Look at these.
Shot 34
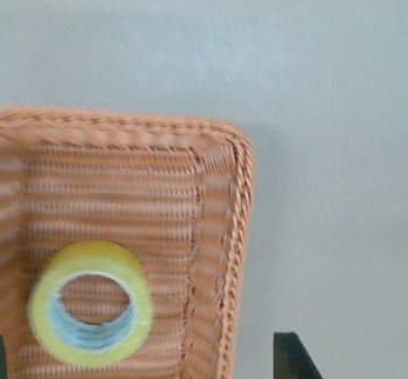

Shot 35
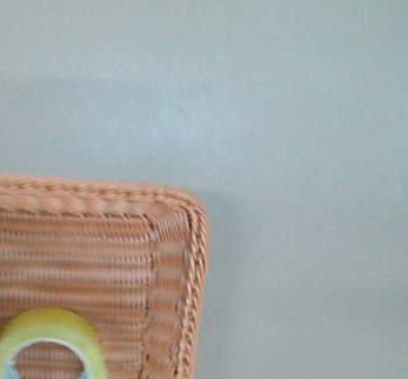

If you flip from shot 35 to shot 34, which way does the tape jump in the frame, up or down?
up
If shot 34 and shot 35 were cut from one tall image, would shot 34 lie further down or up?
down
